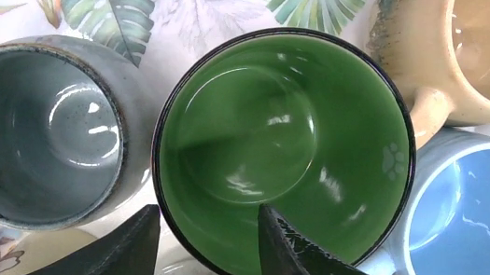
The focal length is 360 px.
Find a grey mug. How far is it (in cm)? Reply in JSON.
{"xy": [29, 133], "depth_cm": 21.3}
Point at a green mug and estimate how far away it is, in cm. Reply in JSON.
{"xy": [285, 143], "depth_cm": 23.6}
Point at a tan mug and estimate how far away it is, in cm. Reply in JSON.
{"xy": [476, 27], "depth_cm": 22.1}
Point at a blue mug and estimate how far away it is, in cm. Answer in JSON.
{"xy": [471, 213], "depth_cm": 23.9}
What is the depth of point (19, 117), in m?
0.20
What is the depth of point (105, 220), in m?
0.25
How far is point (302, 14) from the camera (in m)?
0.24
